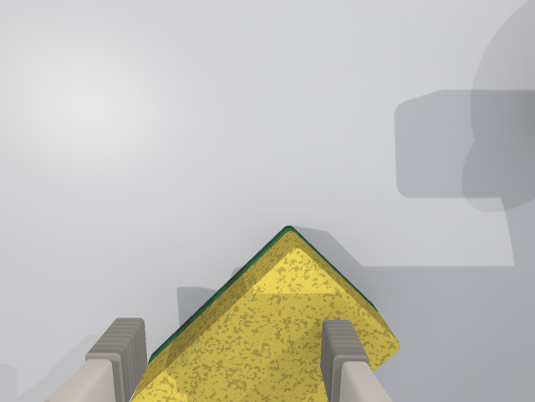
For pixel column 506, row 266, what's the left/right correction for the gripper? right by 11.4 cm
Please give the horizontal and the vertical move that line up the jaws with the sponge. right by 1.1 cm, then up by 0.3 cm
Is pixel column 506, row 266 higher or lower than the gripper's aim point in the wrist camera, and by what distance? up by 1.3 cm
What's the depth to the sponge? 10.4 cm
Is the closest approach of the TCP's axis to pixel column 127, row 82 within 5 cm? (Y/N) N
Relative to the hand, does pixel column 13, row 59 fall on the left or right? left
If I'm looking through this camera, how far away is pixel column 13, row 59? 10.5 cm
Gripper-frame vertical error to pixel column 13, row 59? up by 9.4 cm
